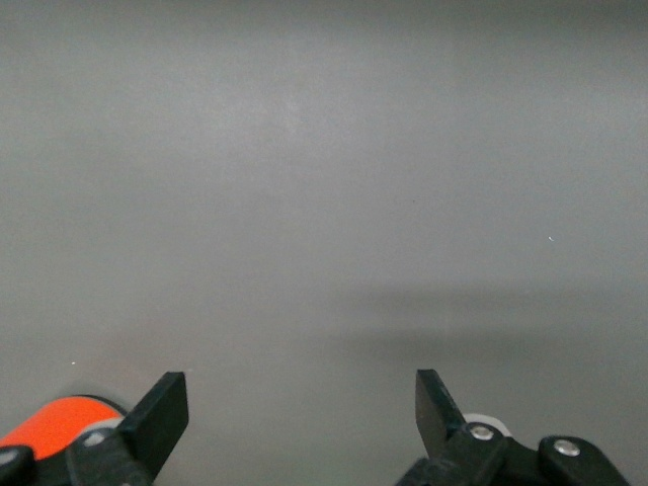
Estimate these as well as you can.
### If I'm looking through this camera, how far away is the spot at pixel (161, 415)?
12.8 centimetres.

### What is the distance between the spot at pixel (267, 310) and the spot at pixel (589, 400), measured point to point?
47.4 centimetres.

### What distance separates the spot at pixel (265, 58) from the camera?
51.3 centimetres.

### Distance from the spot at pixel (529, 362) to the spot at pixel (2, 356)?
78.3 centimetres.

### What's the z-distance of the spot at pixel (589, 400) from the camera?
55.0 centimetres.

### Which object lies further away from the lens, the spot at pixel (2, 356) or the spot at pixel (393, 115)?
The spot at pixel (2, 356).

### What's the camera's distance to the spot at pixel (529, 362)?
54.8 centimetres.

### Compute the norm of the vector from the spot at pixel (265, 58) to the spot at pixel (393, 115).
18.4 centimetres.

